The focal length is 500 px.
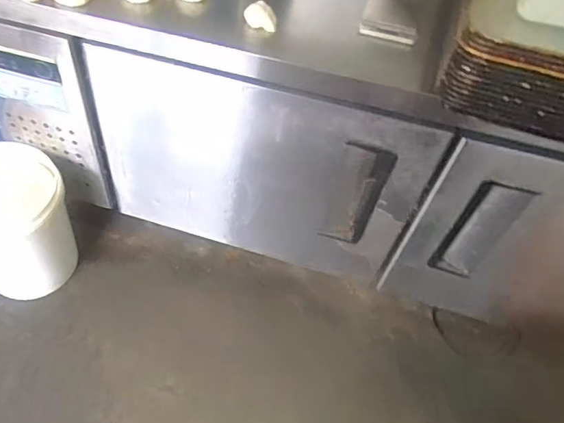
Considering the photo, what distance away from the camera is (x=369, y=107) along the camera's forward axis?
3.057ft

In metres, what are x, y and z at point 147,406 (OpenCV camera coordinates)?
(-0.350, 0.509, 1.262)

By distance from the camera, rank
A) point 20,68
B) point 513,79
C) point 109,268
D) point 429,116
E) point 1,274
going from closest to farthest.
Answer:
point 513,79
point 429,116
point 20,68
point 1,274
point 109,268

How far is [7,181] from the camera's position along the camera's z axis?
4.194 ft

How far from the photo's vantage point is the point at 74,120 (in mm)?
1155

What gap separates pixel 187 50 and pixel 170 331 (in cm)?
76.2

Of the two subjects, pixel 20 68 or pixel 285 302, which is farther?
pixel 285 302

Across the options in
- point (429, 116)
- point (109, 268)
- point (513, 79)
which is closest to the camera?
point (513, 79)

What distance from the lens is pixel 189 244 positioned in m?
1.55

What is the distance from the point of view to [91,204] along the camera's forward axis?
136.7cm

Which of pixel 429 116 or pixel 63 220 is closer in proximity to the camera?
pixel 429 116

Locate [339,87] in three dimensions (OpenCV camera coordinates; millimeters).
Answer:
(102, -224, 924)

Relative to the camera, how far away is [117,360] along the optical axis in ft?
4.29

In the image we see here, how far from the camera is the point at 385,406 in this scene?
1.31m

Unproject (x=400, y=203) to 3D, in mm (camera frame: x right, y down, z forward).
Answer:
(241, -16, 1064)

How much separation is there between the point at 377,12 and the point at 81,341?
1.09m

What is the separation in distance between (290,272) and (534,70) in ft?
3.17

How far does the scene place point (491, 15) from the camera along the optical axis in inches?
34.27

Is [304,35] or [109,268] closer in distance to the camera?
[304,35]

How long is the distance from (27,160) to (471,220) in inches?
45.19

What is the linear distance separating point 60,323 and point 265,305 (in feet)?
1.92

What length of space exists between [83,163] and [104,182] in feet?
0.25

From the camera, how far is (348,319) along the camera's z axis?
1.43m
